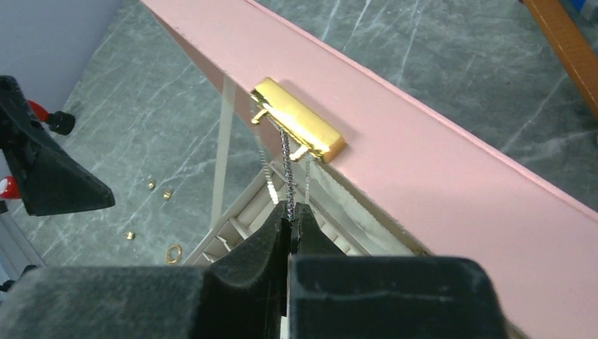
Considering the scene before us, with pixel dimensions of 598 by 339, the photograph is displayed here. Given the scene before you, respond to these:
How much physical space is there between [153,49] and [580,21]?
56.9 cm

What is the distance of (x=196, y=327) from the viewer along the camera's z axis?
0.107 feet

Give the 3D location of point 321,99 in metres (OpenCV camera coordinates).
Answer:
(0.006, -0.019, 0.089)

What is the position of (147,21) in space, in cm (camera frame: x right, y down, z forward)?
(-26.8, -26.2, 58.6)

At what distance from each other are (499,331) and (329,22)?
42.8cm

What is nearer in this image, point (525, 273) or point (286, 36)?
point (525, 273)

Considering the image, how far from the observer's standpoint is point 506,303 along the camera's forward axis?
59 mm

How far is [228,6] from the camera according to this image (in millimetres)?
116

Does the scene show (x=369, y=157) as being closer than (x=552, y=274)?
No

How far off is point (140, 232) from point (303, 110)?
445mm

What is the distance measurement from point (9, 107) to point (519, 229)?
0.973ft

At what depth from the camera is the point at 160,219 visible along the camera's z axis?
447mm

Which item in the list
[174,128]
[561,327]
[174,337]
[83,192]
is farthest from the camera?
[174,128]

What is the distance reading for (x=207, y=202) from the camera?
41.9 centimetres

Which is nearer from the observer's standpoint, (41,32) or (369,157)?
(369,157)

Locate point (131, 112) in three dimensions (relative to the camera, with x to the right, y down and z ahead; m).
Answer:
(-0.271, -0.093, 0.538)

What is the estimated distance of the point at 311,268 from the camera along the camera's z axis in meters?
0.034

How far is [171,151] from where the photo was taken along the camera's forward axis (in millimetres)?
473

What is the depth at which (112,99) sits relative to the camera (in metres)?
0.571

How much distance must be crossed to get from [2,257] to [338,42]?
0.667 meters

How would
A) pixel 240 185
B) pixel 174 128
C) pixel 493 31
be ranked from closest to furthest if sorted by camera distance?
pixel 493 31, pixel 240 185, pixel 174 128

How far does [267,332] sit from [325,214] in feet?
0.686

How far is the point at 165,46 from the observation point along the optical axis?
545 millimetres
